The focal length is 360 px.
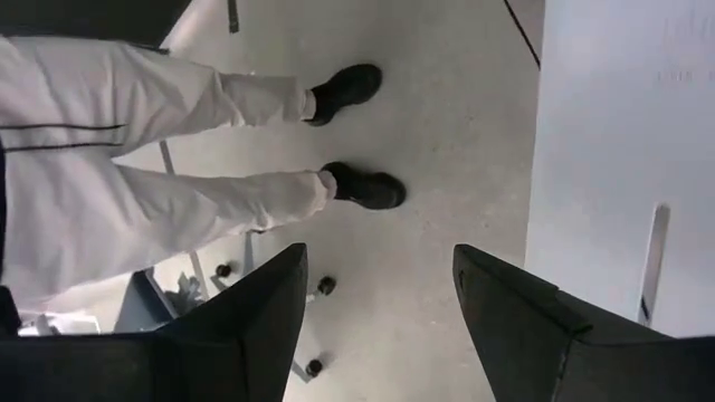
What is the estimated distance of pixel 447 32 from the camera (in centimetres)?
95.6

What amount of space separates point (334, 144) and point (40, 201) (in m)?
0.822

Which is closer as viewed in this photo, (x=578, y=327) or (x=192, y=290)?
(x=578, y=327)

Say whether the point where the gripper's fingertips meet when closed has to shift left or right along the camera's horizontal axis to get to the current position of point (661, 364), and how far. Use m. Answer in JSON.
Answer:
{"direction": "right", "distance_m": 0.026}

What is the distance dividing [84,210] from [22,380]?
681 mm

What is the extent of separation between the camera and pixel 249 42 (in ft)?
4.495

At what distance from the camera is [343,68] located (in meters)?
1.129

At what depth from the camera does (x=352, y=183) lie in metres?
1.123

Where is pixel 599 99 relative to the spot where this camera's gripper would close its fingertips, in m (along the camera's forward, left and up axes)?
(0.113, -0.140, 0.082)

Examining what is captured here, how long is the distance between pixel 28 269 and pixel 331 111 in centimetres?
83.5

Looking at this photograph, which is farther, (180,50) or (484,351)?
(180,50)

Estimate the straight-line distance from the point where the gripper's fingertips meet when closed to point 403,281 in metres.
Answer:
1.093

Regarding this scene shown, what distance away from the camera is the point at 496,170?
94.9 centimetres

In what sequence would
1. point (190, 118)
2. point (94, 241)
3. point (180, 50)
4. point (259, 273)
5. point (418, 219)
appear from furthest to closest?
1. point (180, 50)
2. point (418, 219)
3. point (190, 118)
4. point (94, 241)
5. point (259, 273)

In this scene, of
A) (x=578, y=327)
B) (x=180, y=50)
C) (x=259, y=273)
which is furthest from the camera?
(x=180, y=50)

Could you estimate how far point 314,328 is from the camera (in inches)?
56.85

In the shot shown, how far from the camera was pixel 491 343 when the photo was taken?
3.32 inches

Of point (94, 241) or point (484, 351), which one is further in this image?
point (94, 241)

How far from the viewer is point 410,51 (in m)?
1.021

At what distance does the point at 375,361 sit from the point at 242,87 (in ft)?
3.292

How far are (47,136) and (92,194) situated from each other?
110mm

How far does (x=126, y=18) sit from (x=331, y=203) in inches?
43.88

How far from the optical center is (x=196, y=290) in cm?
117.0

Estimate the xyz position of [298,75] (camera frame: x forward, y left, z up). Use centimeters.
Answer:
(126.2, 19.9, 44.3)

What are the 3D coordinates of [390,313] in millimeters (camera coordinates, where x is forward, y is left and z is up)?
(1220, -116, -373)

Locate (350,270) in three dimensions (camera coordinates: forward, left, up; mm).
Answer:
(1285, 21, -242)

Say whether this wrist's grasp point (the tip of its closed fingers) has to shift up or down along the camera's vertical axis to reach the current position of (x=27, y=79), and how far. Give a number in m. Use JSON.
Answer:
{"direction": "up", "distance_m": 0.203}
